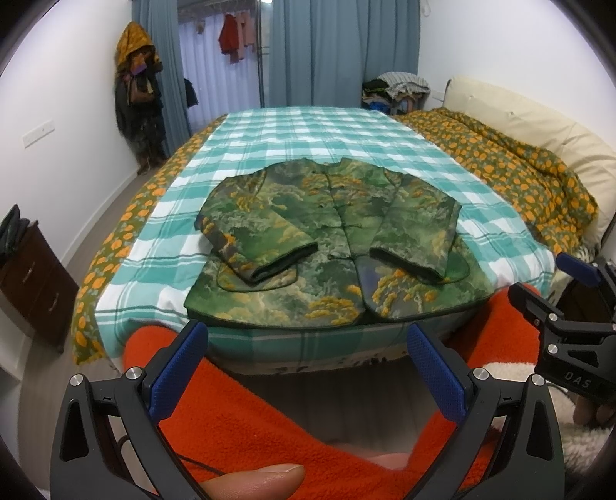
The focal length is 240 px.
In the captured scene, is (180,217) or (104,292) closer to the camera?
(104,292)

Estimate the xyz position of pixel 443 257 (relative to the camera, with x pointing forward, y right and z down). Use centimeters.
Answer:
(37.4, 24.1, 0.3)

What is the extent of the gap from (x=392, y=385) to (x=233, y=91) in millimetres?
4206

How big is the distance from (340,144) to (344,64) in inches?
72.72

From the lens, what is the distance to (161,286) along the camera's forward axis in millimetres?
366

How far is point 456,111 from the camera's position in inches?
53.12

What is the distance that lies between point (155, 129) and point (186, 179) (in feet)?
6.345

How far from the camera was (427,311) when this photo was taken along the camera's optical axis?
1.075ft

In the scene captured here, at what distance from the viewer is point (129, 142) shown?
185.9 cm

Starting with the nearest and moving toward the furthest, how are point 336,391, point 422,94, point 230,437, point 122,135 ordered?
point 230,437 < point 336,391 < point 122,135 < point 422,94

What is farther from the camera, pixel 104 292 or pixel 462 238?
pixel 462 238

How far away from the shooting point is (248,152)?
885mm

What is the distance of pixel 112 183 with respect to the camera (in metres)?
1.699

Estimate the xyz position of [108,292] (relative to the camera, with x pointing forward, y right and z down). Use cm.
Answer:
(34.5, -39.3, 7.3)

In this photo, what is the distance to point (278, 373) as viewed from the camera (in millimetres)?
399

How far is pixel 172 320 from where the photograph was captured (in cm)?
32.4

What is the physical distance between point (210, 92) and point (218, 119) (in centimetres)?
247.6

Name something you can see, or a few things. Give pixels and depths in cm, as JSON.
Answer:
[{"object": "green patterned jacket", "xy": [331, 239], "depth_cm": 43.5}, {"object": "checked bed cover", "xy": [308, 127], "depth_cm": 119.4}]
